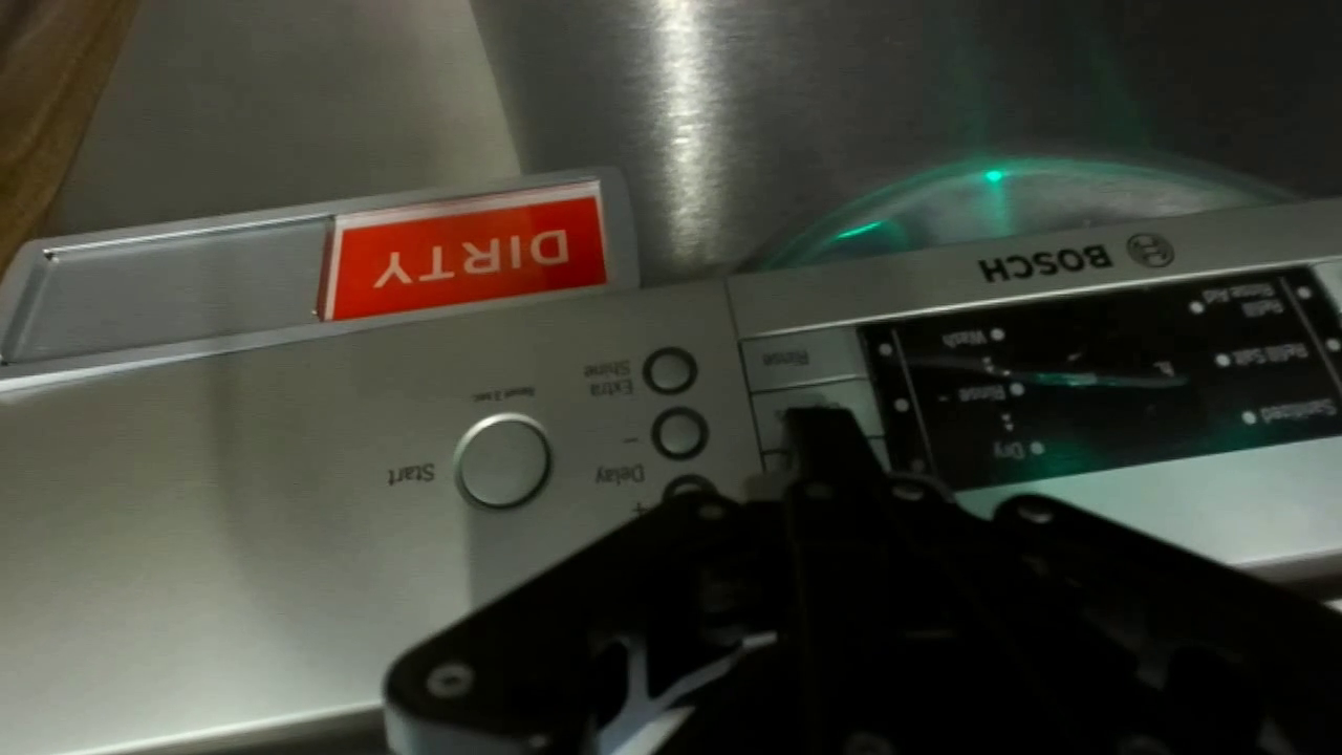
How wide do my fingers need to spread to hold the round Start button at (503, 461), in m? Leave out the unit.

0.023

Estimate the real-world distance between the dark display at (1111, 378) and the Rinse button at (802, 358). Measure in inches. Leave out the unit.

2.9

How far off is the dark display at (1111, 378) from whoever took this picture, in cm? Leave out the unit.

18.5

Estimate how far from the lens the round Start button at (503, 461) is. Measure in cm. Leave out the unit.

17.8

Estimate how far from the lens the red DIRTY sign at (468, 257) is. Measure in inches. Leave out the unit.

8.6

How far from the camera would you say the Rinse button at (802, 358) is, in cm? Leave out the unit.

18.7

